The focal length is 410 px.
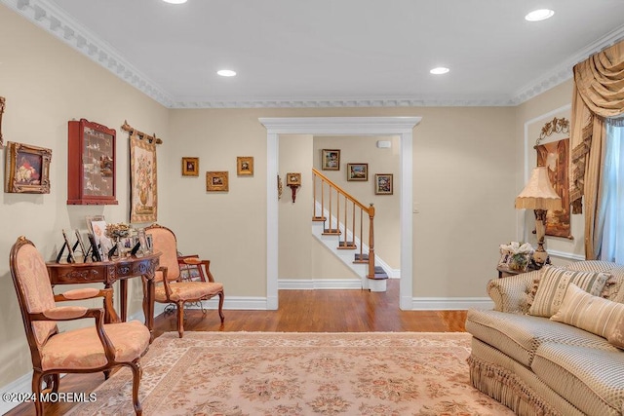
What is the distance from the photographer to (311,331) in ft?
13.8

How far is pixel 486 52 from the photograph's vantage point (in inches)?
140

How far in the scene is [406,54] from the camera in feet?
11.8

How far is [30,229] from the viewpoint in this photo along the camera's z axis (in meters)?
2.77

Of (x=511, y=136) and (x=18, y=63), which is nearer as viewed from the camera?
(x=18, y=63)

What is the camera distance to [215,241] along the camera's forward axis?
203 inches

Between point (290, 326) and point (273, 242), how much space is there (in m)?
1.14

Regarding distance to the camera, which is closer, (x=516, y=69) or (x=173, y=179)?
(x=516, y=69)

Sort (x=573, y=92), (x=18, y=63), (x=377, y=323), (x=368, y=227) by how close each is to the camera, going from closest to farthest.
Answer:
(x=18, y=63) < (x=573, y=92) < (x=377, y=323) < (x=368, y=227)

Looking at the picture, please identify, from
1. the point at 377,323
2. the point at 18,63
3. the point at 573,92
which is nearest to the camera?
the point at 18,63

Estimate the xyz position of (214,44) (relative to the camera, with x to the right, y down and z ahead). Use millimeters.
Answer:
(-814, -1361, 3391)

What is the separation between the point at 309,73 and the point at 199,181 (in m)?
2.03

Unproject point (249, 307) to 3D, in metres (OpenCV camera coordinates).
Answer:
(-0.79, 1.25, 5.11)

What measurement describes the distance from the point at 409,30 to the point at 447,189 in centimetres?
242

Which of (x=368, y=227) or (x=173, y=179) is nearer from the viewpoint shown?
(x=173, y=179)

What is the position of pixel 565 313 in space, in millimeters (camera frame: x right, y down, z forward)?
(1672, 696, 2697)

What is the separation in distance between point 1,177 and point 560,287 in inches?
147

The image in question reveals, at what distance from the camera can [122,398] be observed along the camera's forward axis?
2.70 m

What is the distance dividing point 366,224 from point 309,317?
3196 mm

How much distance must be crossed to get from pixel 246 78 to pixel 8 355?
3.09 m

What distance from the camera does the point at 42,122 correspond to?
2877 millimetres

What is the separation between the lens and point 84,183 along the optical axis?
3287 mm

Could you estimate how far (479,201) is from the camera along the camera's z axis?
5.04 m
